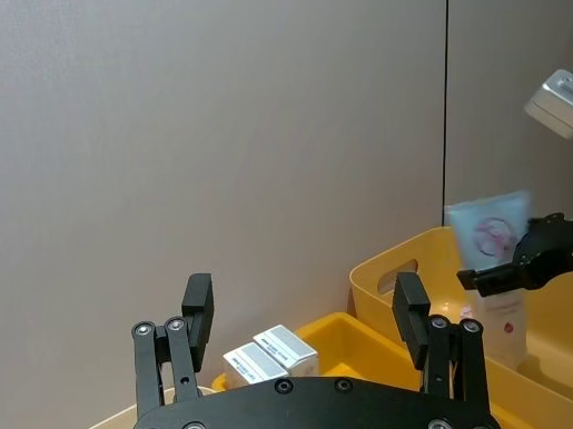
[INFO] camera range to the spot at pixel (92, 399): 15 in
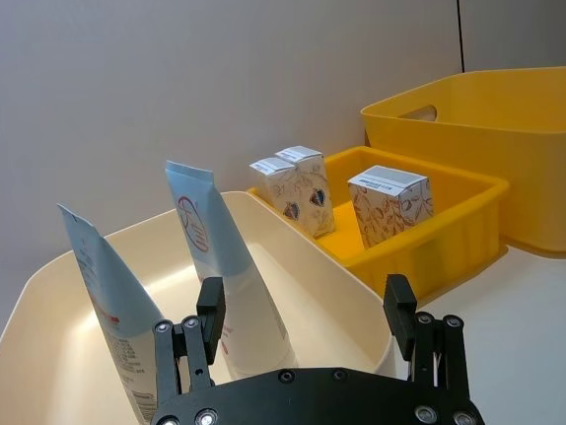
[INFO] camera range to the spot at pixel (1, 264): 17 in
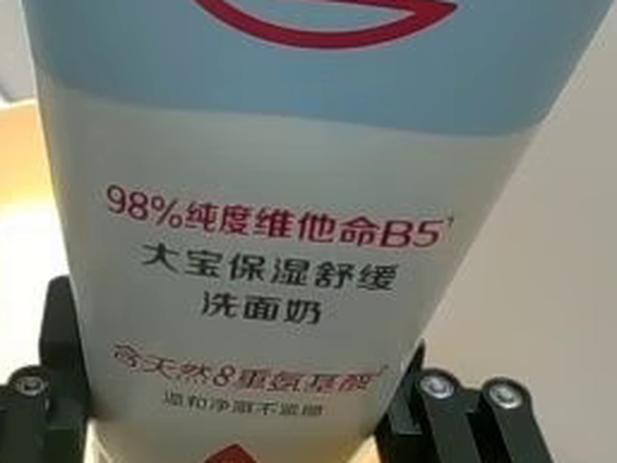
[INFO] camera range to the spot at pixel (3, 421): 6 in
